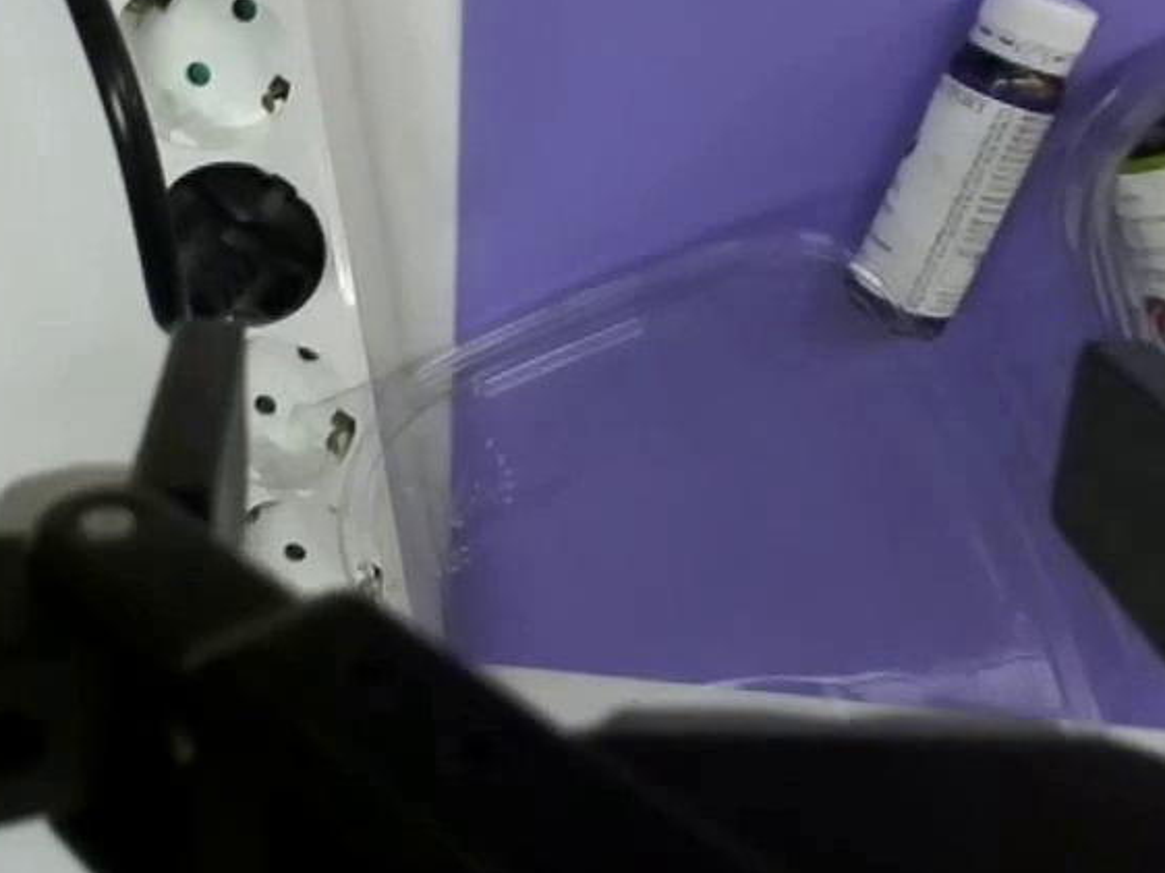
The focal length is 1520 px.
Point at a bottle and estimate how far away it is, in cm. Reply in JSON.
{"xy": [991, 115], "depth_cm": 31.5}
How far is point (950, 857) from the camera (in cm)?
8.6
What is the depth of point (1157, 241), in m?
0.319
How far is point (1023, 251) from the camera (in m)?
0.346
